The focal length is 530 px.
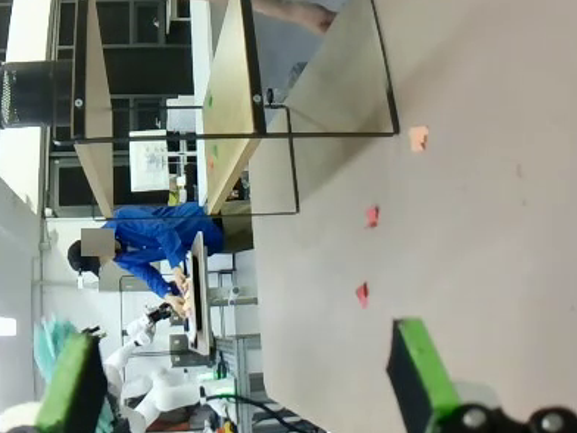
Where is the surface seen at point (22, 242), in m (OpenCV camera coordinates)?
(-2.665, 0.284, 4.879)

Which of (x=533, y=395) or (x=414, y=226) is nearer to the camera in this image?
(x=533, y=395)

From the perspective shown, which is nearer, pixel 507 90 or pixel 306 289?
pixel 507 90

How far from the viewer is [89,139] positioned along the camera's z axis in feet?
1.54

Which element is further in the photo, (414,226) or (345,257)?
(345,257)

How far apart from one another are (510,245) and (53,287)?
5.46m

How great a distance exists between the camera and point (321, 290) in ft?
2.73

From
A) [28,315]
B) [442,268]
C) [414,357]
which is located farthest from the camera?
[28,315]

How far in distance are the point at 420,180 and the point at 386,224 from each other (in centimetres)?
9.5

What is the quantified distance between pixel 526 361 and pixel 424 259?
0.17 m

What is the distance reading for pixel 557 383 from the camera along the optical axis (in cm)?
33.2

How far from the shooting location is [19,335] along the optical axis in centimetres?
456.5

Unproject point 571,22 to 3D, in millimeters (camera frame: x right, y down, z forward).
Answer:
(192, -123, 302)

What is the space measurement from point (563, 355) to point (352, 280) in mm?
397

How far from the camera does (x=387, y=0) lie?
55.5cm

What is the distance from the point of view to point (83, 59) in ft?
1.57

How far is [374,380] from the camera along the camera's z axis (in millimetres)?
645

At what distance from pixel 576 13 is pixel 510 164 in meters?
0.13

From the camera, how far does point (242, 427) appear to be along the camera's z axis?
2383 mm

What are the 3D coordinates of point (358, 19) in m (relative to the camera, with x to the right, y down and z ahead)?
(0.093, -0.246, 0.636)

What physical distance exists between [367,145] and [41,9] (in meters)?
5.72

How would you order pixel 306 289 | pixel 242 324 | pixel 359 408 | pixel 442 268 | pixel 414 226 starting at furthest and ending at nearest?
pixel 242 324 → pixel 306 289 → pixel 359 408 → pixel 414 226 → pixel 442 268

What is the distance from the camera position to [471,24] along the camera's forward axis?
413mm
